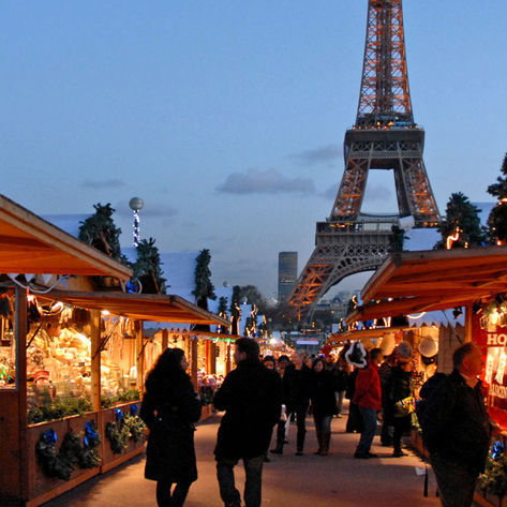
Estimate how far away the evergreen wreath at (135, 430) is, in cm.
1216.4
